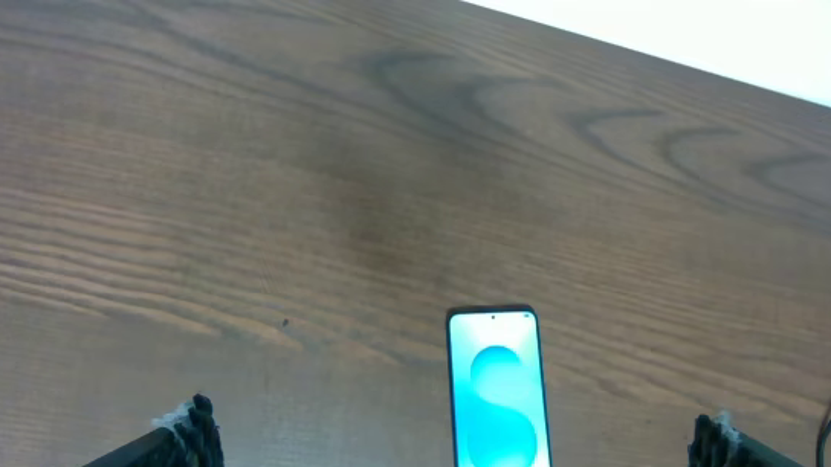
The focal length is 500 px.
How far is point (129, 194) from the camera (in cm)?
37.2
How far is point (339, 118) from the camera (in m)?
0.423
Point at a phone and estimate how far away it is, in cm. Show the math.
Location: (501, 434)
Opposite edges: (452, 417), (545, 408)
Apparent size = sqrt((545 - 452)^2 + (417 - 408)^2) = 93 px
Real size ≈ 7.4 cm
Distance = focal length * real size / apparent size = 500 * 7.4 / 93 = 39.8 cm
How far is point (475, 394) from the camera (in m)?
0.384
